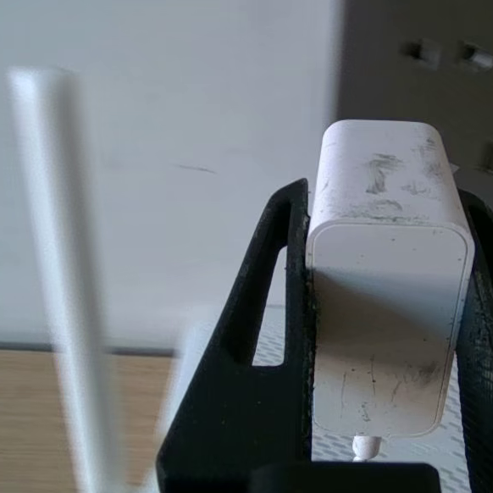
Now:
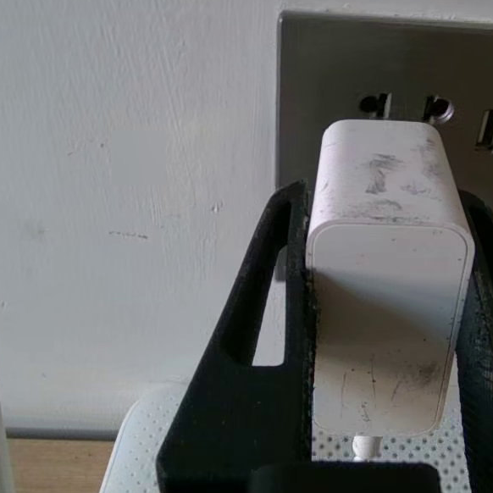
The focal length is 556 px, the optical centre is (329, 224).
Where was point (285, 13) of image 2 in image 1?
out of view
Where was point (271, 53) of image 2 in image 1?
[331, 6]
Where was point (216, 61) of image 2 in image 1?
[283, 13]
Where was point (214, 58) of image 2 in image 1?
[281, 10]
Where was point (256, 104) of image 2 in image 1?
[315, 51]
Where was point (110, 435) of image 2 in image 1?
[170, 352]
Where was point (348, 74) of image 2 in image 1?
[398, 24]
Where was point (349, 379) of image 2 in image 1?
moved
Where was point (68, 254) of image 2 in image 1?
[143, 186]
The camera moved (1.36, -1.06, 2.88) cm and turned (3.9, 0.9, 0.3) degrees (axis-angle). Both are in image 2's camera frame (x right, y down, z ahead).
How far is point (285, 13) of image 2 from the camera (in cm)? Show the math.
Match in image 1: out of view, so can't triangulate
Depth by eye ≈ 14.2 cm
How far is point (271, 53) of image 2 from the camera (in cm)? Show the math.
Match in image 1: (331, 6)
Lens distortion: small
Corrected for the turn = (331, 6) rotated by (-3.9, -0.9, -0.3) degrees = (321, 49)
Disparity in x = 321 − 271 = 50 px
Pixels from centre = 321 − 329 = -8 px
Depth = (focal length × move right − pixels from centre × move ahead) / disparity = (556 × 1.36 − (-8) × 2.88) / 50 = (756.16 − (-23.04)) / 50 = 779.2 / 50 = 15.6 cm
